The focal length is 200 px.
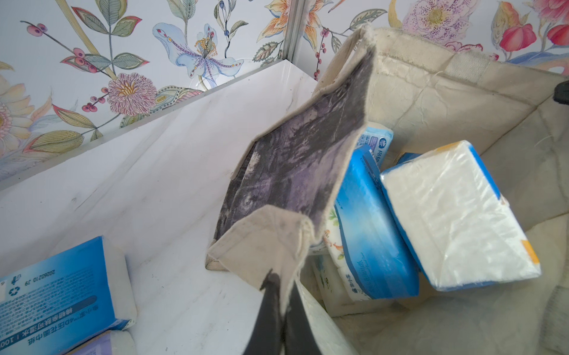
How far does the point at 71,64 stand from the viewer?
0.31 meters

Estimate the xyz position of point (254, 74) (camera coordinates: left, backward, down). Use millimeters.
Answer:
(85, -559, -271)

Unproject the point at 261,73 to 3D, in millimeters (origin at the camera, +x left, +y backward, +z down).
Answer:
(64, -566, -276)

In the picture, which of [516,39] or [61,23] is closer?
[61,23]

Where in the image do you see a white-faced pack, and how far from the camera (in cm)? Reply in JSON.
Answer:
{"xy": [455, 214], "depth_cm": 14.4}

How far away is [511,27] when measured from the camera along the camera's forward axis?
35.4 centimetres

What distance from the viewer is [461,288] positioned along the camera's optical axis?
143mm

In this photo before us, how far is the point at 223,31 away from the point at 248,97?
0.487 ft

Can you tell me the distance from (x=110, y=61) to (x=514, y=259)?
54.8 cm

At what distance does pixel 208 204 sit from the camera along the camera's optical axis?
34.8 cm

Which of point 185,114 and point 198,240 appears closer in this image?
point 198,240

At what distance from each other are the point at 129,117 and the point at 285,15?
482 mm

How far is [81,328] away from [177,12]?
0.47 m

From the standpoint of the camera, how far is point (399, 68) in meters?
0.22

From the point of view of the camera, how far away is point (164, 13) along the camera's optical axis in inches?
14.11

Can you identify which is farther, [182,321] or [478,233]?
[182,321]

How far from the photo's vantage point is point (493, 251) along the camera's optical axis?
0.436 feet

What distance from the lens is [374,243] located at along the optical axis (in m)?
0.17
